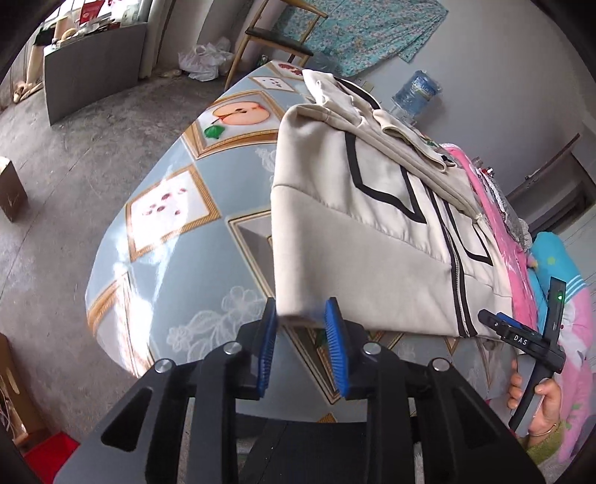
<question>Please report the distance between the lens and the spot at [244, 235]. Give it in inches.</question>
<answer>About 5.7 in.</answer>
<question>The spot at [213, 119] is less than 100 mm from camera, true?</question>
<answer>No.</answer>
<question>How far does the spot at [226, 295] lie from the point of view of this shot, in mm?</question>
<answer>Its depth is about 122 mm.</answer>
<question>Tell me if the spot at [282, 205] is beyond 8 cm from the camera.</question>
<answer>Yes.</answer>
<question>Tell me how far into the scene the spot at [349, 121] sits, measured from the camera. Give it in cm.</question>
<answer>The spot at [349, 121] sits about 29.1 cm away.</answer>
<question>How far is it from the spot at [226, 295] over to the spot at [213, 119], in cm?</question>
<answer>About 20.0 cm apart.</answer>
